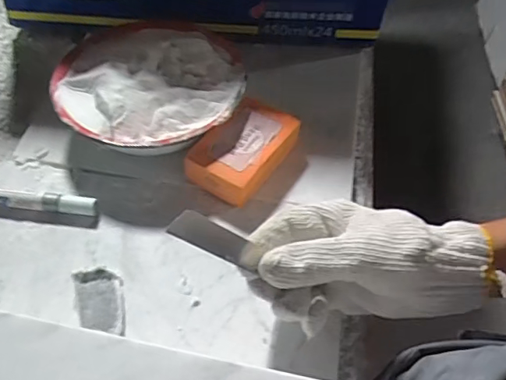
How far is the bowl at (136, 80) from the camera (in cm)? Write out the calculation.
Edges: (49, 89), (245, 89)
Real span ~ 18.1 cm
Span in pixels = 245 - 49 = 196 px
Focal length ~ 500 px
Depth = focal length * real span / span in pixels = 500 * 18.1 / 196 = 46.2 cm
